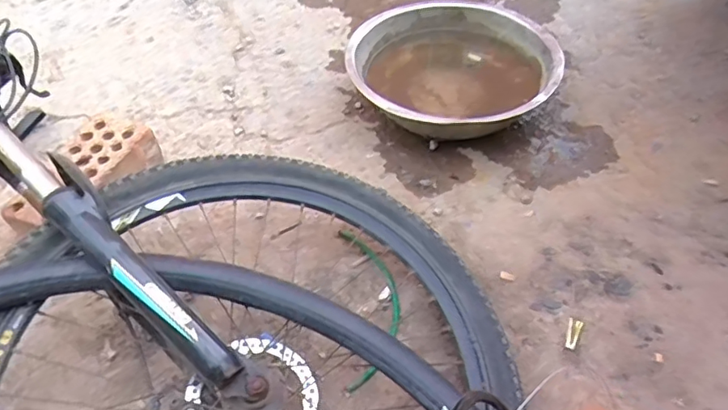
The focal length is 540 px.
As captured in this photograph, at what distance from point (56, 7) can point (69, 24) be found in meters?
0.10

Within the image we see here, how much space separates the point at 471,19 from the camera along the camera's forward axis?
1093 millimetres

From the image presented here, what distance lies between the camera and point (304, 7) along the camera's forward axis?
131.1cm

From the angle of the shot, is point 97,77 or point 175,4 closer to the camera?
point 97,77

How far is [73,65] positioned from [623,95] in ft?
3.77

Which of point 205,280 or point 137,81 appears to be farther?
point 137,81

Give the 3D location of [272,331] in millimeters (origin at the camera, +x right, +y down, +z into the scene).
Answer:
(-129, 178, 769)

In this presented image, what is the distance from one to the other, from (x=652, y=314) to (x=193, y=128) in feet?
2.80

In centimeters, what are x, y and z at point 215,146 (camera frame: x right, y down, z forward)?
(-27.6, -10.8, 102.4)

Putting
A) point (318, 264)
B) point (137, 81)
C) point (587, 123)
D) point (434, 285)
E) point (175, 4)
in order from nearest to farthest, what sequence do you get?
point (434, 285) < point (318, 264) < point (587, 123) < point (137, 81) < point (175, 4)

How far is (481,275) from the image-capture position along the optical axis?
0.82 metres

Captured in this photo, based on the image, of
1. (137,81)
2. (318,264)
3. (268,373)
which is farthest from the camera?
(137,81)

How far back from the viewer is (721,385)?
2.309 ft

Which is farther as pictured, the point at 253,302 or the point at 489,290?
the point at 489,290

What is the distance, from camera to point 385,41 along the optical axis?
1.09 meters

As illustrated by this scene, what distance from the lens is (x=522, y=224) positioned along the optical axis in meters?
0.88

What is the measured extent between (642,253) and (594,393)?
249mm

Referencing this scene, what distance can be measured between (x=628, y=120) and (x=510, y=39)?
27.0cm

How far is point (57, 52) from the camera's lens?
1239 mm

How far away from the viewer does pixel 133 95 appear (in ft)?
3.72

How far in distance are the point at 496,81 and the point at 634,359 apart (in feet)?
1.82

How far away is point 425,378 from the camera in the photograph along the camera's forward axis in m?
0.60

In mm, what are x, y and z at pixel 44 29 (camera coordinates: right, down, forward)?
(-748, -411, 1303)
